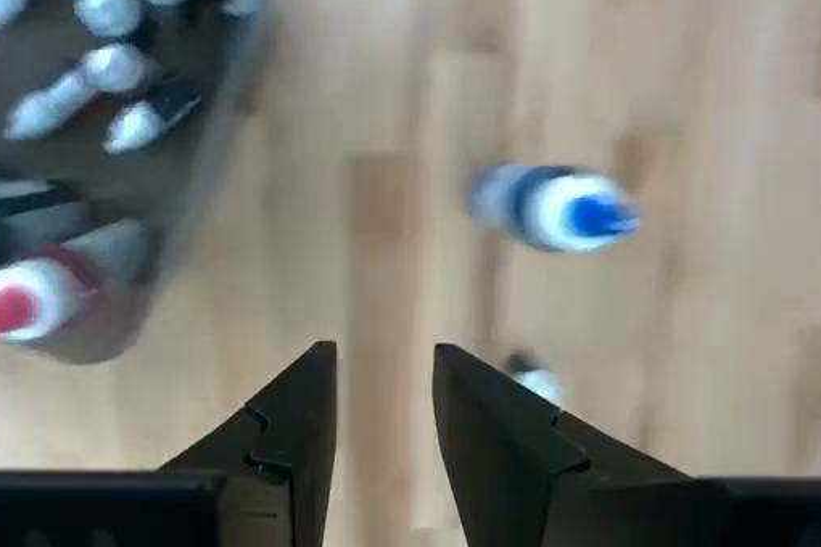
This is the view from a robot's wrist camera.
**Question:** Looking from the camera, where would a wedge on the white-capped bottle at [47, 288] stop it from drifting sideways into the blue-tipped bottle at [556, 205], left or right?
**Answer:** right

**Question:** In a top-to-bottom list of what's in the photo, would the blue-tipped bottle at [556, 205] be placed after the white-capped bottle at [47, 288]?
**Answer:** no

**Question:** If the blue-tipped bottle at [556, 205] were nudged slightly rightward in the image, would it get farther sideways from the white-capped bottle at [47, 288]?
**Answer:** yes

